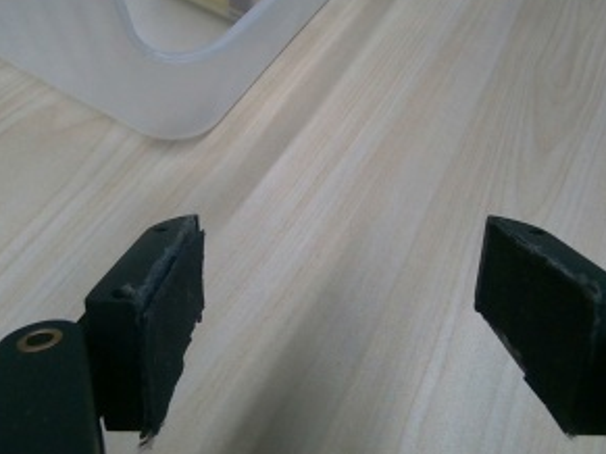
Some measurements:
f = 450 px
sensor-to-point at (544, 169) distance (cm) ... 20.5
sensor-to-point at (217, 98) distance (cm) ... 16.6
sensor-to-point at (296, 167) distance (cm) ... 18.5
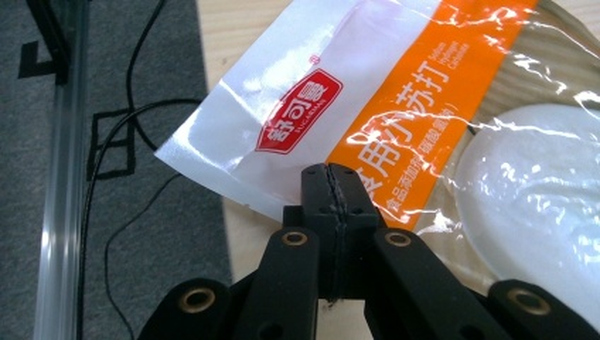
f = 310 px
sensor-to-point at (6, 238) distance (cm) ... 76.6
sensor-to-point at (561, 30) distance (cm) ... 16.3
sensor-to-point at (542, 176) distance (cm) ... 13.6
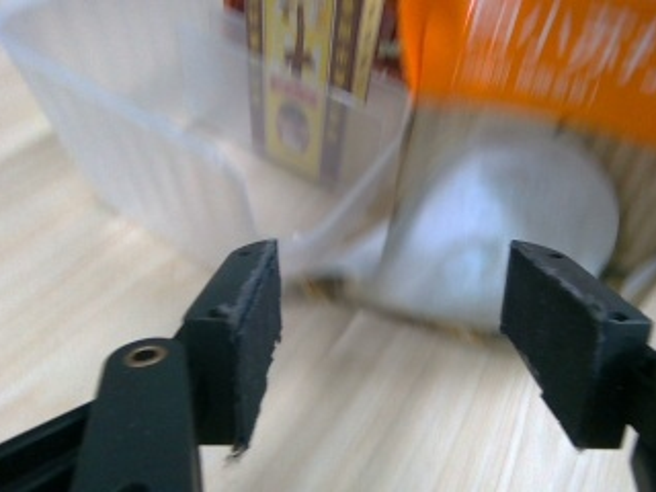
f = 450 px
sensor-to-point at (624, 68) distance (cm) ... 12.1
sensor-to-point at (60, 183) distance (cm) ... 24.4
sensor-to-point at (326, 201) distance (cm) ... 25.3
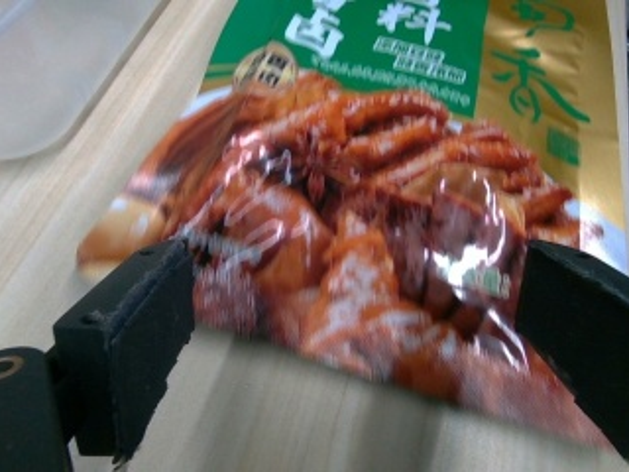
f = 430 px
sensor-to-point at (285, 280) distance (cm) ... 12.9
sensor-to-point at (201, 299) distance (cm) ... 12.7
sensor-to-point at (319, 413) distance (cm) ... 11.8
